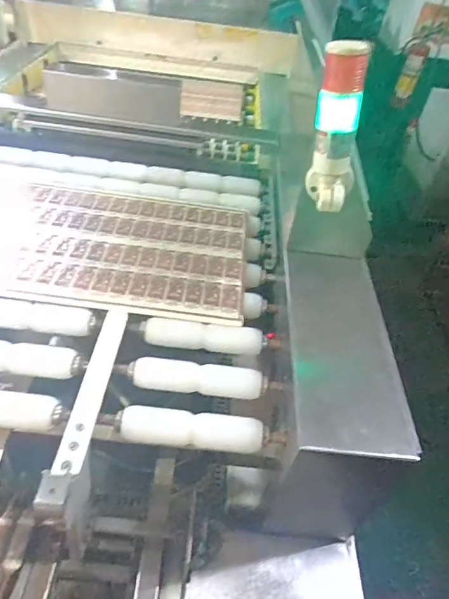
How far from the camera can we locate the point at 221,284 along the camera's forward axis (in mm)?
743

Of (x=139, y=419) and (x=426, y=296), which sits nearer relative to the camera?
(x=139, y=419)

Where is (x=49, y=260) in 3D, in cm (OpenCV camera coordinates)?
(-29.9, -6.7, 74.2)

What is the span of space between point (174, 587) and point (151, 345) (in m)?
0.34

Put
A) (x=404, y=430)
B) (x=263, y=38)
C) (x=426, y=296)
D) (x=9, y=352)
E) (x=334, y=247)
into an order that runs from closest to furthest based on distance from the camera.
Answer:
(x=404, y=430), (x=9, y=352), (x=334, y=247), (x=263, y=38), (x=426, y=296)

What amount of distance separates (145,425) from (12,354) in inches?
9.21

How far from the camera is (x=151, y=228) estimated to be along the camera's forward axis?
834mm

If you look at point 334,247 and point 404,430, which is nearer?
point 404,430

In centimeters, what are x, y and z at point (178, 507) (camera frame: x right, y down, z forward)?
(-7.2, 32.6, 68.0)

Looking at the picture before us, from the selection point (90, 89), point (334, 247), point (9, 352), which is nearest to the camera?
point (9, 352)

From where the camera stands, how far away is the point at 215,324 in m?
0.69

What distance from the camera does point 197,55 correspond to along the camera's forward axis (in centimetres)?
143.3

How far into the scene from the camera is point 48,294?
695 millimetres

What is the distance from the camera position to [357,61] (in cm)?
49.9

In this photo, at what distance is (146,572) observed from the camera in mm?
603

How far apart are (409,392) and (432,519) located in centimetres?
78.0

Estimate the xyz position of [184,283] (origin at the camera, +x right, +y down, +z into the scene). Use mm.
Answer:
(-68, -28, 740)

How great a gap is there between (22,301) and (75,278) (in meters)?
0.09

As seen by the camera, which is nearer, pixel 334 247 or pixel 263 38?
pixel 334 247

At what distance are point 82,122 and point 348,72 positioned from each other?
70.5cm

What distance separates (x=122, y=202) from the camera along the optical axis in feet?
2.92

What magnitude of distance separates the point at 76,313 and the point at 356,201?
0.50 m

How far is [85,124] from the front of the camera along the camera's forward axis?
3.316ft
